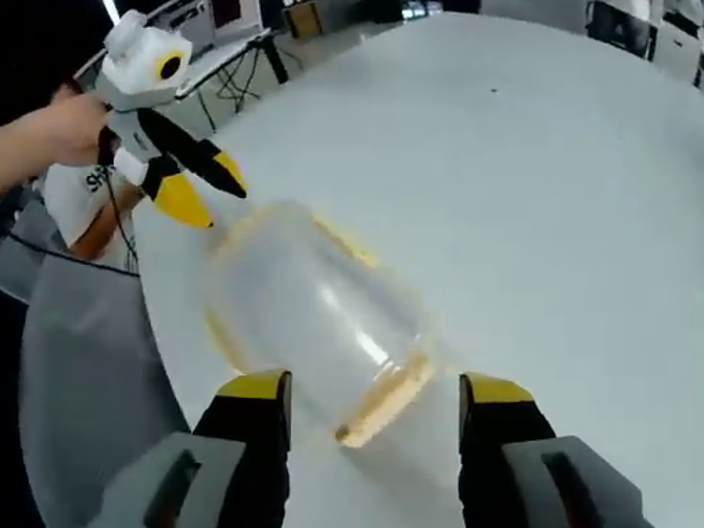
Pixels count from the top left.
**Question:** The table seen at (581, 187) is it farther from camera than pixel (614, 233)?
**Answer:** yes

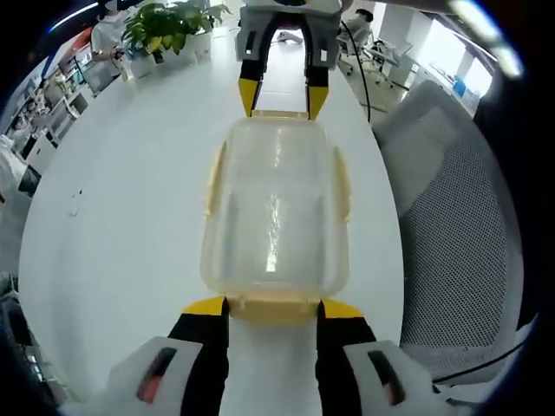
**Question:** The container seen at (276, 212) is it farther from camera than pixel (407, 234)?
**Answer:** no

